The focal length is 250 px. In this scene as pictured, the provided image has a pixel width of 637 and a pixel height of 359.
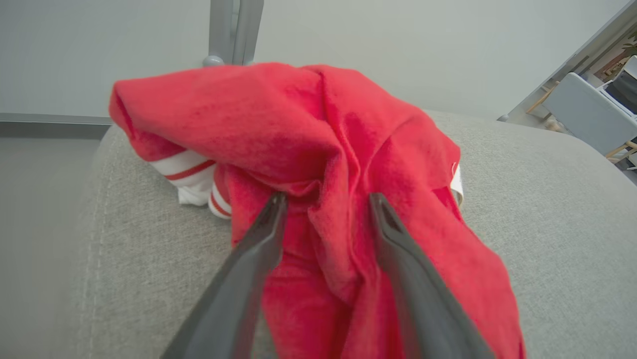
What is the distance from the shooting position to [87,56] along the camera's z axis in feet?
1.250

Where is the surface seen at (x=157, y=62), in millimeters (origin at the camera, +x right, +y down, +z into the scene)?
(-286, -240, 423)

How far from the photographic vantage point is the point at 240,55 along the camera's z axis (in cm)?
45.9

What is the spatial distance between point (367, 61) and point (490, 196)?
1.421ft

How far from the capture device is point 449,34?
507 millimetres

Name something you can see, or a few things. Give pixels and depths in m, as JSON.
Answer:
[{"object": "big light grey upholstered seat", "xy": [547, 209], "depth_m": 0.255}]

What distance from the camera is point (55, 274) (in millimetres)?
363

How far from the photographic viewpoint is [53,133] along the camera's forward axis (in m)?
0.473

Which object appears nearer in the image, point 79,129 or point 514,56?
point 79,129

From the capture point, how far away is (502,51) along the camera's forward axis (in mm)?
563

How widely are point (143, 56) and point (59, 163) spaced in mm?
294

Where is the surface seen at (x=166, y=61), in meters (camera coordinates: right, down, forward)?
(-0.271, -0.244, 0.426)

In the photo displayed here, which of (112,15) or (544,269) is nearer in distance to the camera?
(544,269)

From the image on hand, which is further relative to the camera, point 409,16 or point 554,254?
point 409,16

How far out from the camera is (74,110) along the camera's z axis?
0.440 metres

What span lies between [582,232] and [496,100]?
0.595 m

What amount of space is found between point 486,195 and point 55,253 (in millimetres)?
634

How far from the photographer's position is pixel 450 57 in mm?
553
